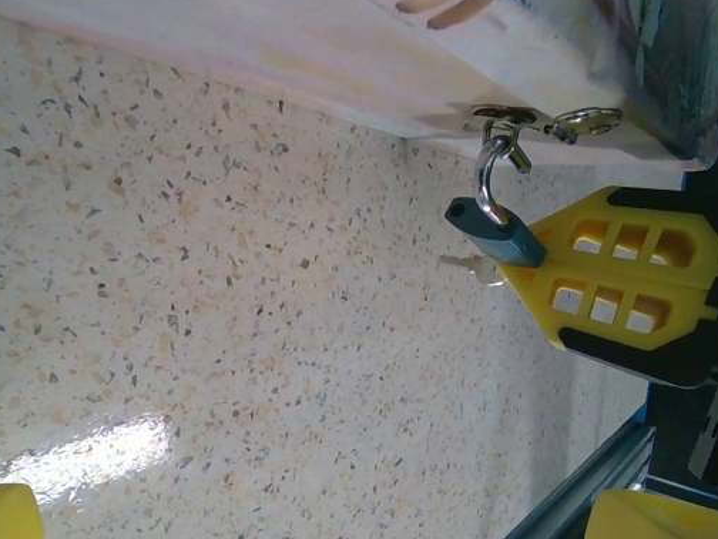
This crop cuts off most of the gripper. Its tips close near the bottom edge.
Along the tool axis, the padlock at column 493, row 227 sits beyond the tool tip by 8.9 cm.
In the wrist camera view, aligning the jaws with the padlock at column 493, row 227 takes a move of 5.2 cm to the right and 2.1 cm up.
